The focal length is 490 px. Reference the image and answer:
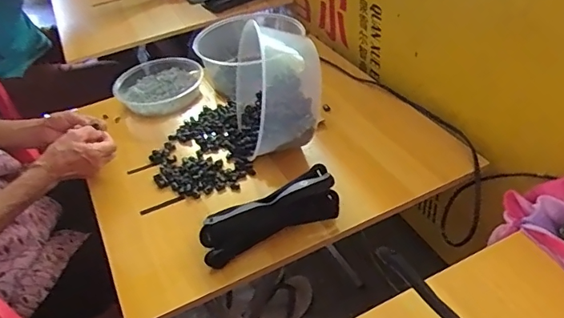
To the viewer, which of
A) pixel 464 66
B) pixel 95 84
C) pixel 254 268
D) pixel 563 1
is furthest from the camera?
pixel 95 84

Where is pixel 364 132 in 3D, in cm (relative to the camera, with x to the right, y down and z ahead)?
(18.9, -6.0, 110.9)

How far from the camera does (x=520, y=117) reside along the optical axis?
3.604 ft

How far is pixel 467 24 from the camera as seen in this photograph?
3.273 ft

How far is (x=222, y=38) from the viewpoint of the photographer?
1.148m

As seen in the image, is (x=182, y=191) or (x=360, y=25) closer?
(x=182, y=191)

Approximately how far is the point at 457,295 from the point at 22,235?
2.288ft

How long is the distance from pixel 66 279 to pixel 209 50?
0.621m

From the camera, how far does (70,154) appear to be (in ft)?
2.561

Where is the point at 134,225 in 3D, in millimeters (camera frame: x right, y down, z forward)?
(-242, 109, 792)

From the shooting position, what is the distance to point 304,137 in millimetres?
804

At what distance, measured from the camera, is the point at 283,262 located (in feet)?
2.258

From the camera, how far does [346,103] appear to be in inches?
43.92

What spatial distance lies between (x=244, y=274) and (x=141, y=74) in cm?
62.6

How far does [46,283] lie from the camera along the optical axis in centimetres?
79.9

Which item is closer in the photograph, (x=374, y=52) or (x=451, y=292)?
(x=451, y=292)

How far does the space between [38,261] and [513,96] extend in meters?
1.014

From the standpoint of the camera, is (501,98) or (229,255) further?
(501,98)

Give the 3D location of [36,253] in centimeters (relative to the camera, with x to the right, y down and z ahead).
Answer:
(-42.2, 16.3, 83.1)

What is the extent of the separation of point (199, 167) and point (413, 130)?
502mm

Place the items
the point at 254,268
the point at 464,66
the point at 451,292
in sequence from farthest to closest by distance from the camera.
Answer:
1. the point at 464,66
2. the point at 254,268
3. the point at 451,292

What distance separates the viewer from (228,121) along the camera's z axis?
37.62 inches

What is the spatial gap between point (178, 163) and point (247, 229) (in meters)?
0.244
